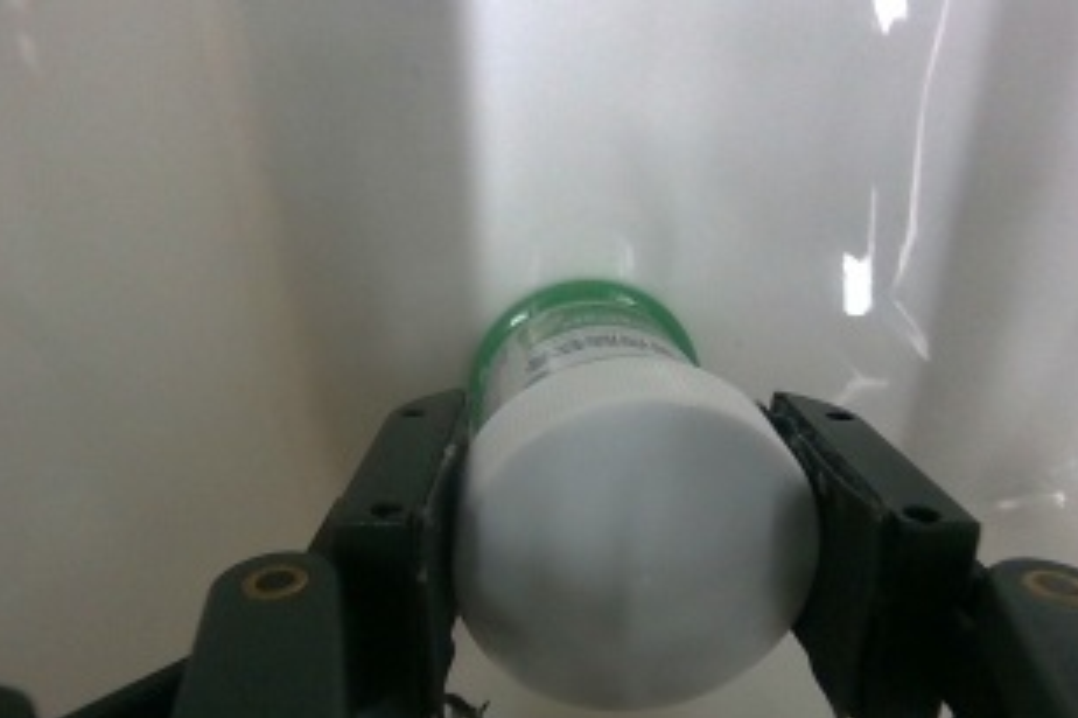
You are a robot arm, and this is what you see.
(1) Verify: width of the white lid near 638,544 > 7 cm? True or false?
Solution: False.
(2) What distance is the white lid near 638,544 from the camera at? Answer in cm. Just the number.
Solution: 8.1
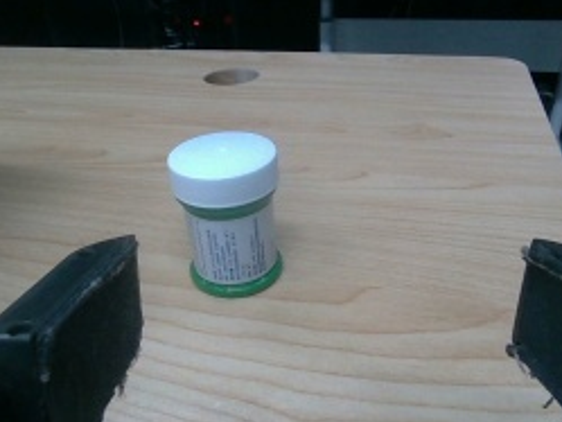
(3) Verify: width of the small bottle near 224,172 > 1.4 cm? True or false?
Solution: True.
(4) What distance is the small bottle near 224,172 from the camera at? Answer in cm. Just the number.
Solution: 16.8
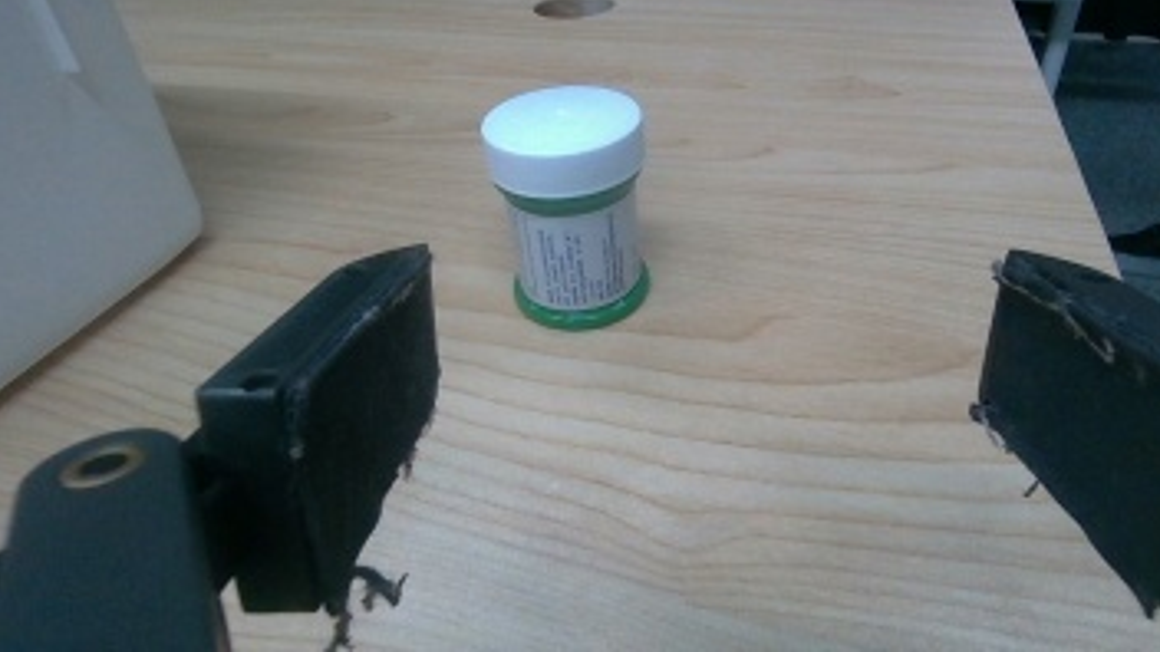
(5) What distance is the small bottle near 565,133 from the camera at? Answer in cm. Just the number.
Solution: 16.8
